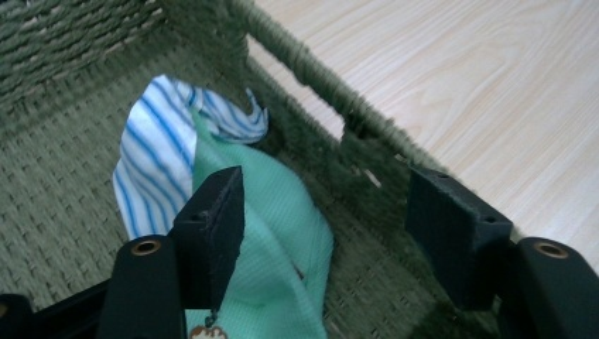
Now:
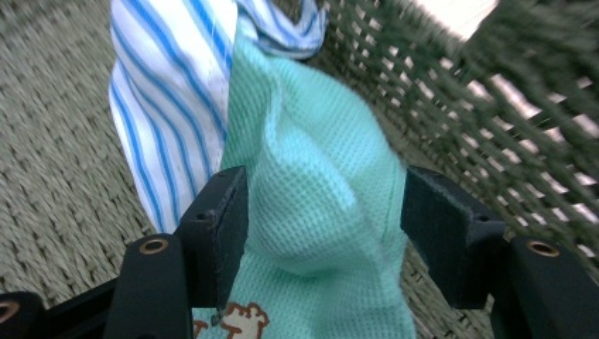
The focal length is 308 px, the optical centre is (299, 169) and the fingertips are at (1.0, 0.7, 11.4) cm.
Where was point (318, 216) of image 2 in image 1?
[256, 259]
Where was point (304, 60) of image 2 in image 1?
[253, 144]
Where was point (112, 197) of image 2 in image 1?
[110, 250]
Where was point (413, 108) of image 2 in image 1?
[330, 176]
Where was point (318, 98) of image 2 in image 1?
[261, 174]
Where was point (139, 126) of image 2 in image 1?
[134, 200]
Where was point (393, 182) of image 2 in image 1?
[314, 232]
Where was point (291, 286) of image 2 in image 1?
[245, 312]
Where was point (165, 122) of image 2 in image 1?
[153, 199]
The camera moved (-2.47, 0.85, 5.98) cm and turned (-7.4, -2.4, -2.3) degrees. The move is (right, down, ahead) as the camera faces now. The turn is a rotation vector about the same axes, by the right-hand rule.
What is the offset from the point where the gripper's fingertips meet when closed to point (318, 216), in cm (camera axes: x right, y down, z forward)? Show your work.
In image 1: (256, 259)
Lens distortion: small
Corrected for the turn = (256, 259) rotated by (7.4, 2.4, 2.3) degrees = (267, 215)
Shift in x = 267 − 318 = -51 px
Pixels from centre = 267 − 299 = -32 px
Depth = (focal length × move right − pixels from centre × move ahead) ÷ shift = (308 × (-2.47) − (-32) × 5.98) ÷ (-51) = (-760.76 − (-191.36)) ÷ (-51) = -569.4 ÷ (-51) = 11.2 cm
Right of the camera = (x − centre x) × depth ÷ focal length = (318 − 299) × 11.2 ÷ 308 = 0.7 cm
Down from the camera = (y − centre y) × depth ÷ focal length = (216 − 169) × 11.2 ÷ 308 = 1.7 cm
Offset = (right, down, depth) − fingertips = (0.7, 1.7, 11.2) − (1.0, 0.7, 11.4) = (-0.3, 1.0, -0.2) cm
Would closing now pinch that exact spot? yes
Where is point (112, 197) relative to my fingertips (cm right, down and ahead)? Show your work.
In image 1: (110, 250)
Lens distortion: small
Corrected for the turn = (110, 250) rotated by (7.4, 2.4, 2.3) degrees = (129, 200)
Shift in x = 129 − 112 = 17 px
Pixels from centre = 129 − 299 = -170 px
Depth = (focal length × move right − pixels from centre × move ahead) ÷ shift = (308 × (-2.47) − (-170) × 5.98) ÷ 17 = (-760.76 − (-1016.6)) ÷ 17 = 255.84 ÷ 17 = 15.0 cm
Right of the camera = (x − centre x) × depth ÷ focal length = (112 − 299) × 15.0 ÷ 308 = -9.1 cm
Down from the camera = (y − centre y) × depth ÷ focal length = (197 − 169) × 15.0 ÷ 308 = 1.4 cm
Offset = (right, down, depth) − fingertips = (-9.1, 1.4, 15.0) − (1.0, 0.7, 11.4) = (-10.1, 0.7, 3.6) cm
Would closing now pinch that exact spot? no
